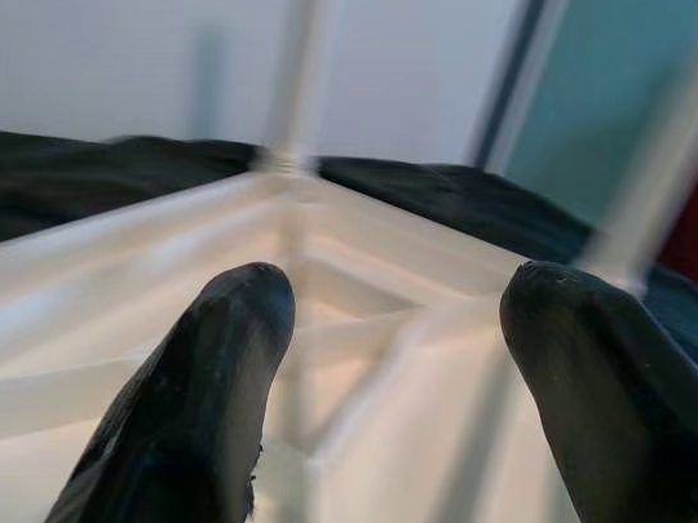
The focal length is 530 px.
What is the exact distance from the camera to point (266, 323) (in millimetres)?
82

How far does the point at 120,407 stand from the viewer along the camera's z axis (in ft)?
0.208

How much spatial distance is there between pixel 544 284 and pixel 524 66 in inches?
34.64

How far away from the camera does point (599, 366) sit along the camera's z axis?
69 mm

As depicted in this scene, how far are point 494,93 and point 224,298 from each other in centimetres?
86.6

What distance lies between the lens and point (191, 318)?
0.241ft

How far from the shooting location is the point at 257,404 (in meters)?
0.078

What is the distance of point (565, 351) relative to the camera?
7.6 cm

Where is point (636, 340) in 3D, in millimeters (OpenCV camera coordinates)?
(37, 10, 67)

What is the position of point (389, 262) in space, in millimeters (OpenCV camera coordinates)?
(29, 1, 375)

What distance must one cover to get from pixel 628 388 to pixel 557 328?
1.5 centimetres

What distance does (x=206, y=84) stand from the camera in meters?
0.543

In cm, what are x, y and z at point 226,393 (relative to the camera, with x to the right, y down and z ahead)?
(-1.5, 1.6, 6.5)

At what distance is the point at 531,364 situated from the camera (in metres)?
0.087

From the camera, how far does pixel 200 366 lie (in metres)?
0.065

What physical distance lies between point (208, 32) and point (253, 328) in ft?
1.726
